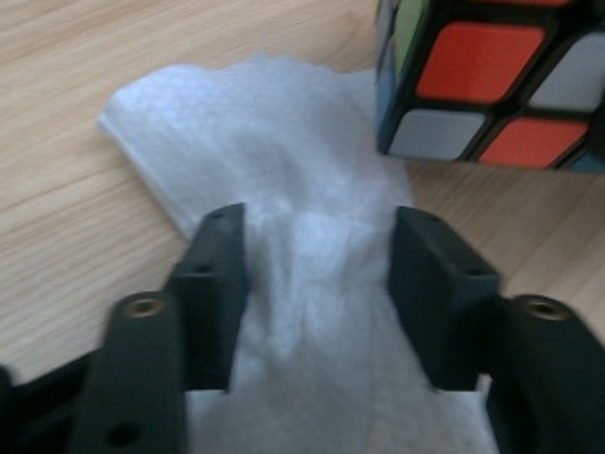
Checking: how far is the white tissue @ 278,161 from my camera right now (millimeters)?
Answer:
108 millimeters
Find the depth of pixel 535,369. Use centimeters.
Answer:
5.6 centimeters
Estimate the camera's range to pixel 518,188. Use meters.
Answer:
0.139 meters
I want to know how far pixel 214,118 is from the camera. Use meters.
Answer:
0.113 meters
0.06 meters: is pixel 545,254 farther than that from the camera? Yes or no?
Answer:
yes
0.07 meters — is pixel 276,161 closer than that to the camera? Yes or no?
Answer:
no
